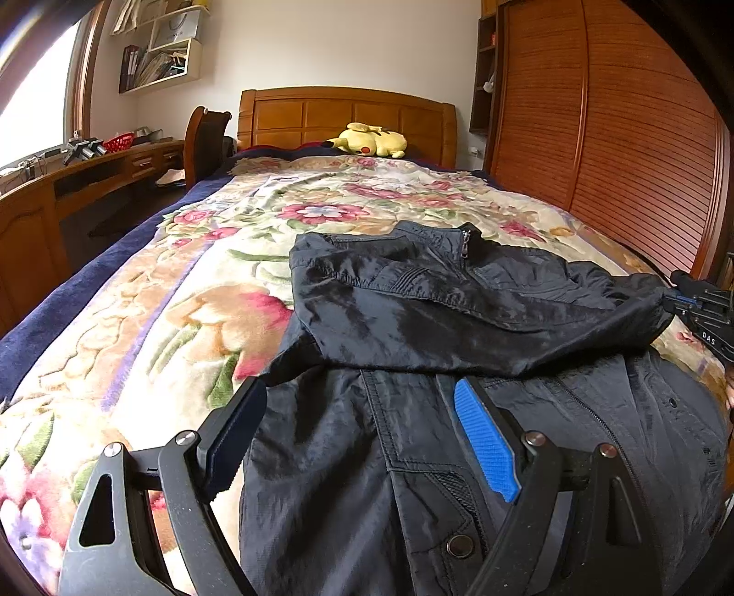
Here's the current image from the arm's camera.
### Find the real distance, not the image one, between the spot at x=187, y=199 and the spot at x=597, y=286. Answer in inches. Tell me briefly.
~41.2 inches

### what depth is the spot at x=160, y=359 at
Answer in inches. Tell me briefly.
Roughly 8.5 inches.

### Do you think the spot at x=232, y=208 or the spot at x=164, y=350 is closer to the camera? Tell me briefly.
Closer: the spot at x=164, y=350

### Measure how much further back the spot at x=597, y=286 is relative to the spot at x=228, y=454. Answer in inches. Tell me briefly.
It's 11.0 inches deeper.

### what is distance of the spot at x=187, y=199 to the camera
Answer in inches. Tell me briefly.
The spot at x=187, y=199 sits about 28.1 inches away.

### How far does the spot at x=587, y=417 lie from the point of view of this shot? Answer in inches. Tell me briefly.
Maybe 6.5 inches.

